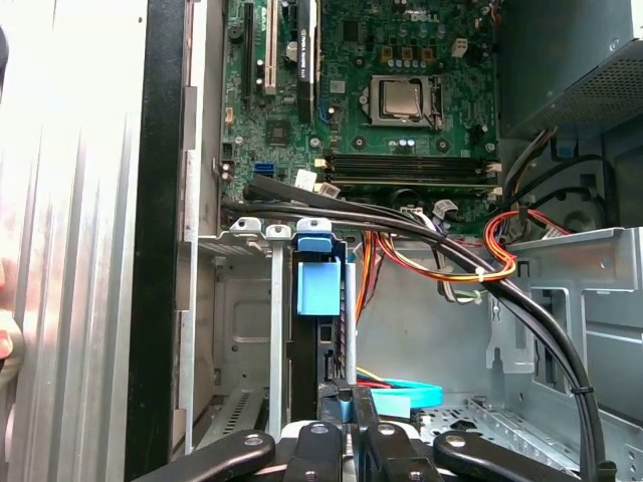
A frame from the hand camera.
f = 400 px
Could you work out the distance between pixel x=222, y=465 and pixel x=395, y=121? Measure in cm. Number only.
=> 31.5
Could you work out the distance between pixel x=594, y=446 and pixel x=63, y=217? Measure in cm. Number only.
=> 42.1
Could you work out the distance between pixel x=38, y=371 and pixel x=50, y=375? Measure in cm. Number only.
=> 1.1
Range to pixel x=50, y=375? Measure in cm. Number only.
=> 33.5
What's the depth to pixel x=594, y=446? Measure in cm. Number only.
=> 21.0
the depth at pixel x=131, y=118? Measure in cm. Number only.
=> 36.1
